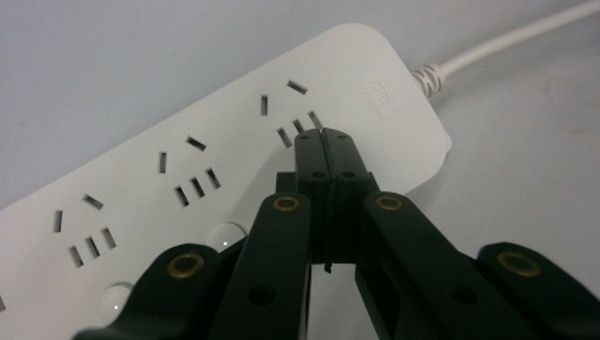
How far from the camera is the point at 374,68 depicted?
0.114 m

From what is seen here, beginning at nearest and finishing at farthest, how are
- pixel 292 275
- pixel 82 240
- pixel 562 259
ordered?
pixel 292 275 < pixel 82 240 < pixel 562 259

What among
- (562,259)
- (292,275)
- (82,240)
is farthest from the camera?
(562,259)

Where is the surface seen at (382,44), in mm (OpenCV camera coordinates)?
(31, -47, 115)

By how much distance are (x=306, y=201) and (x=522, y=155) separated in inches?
4.80

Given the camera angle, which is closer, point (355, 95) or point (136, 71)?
point (355, 95)

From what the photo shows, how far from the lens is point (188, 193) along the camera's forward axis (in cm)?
11.0

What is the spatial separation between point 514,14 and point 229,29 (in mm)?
139

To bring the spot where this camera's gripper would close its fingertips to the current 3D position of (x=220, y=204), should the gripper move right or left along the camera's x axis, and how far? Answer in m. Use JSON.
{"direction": "left", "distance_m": 0.033}

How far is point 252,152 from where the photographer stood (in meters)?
0.112

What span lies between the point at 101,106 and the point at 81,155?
25 mm

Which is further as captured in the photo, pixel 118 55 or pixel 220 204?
pixel 118 55

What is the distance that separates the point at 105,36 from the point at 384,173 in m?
0.150

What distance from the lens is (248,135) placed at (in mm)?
112

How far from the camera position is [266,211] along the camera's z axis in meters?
0.072

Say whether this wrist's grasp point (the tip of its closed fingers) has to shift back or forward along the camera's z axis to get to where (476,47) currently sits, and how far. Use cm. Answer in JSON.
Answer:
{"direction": "forward", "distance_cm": 1.9}

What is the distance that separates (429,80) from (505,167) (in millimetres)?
57

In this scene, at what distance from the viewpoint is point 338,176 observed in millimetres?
80

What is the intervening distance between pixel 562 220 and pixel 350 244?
0.381ft

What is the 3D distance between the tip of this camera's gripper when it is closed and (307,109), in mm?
18

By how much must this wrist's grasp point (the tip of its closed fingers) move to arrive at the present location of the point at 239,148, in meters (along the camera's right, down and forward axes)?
(-0.027, -0.003, 0.004)

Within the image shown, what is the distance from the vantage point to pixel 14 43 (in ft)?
0.498

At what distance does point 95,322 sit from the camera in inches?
4.17

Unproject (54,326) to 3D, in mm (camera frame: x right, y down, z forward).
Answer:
(-85, 54, 106)

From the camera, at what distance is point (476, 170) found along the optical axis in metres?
0.140

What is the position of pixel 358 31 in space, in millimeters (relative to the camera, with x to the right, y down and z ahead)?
(22, -52, 116)

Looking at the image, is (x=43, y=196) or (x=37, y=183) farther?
(x=37, y=183)
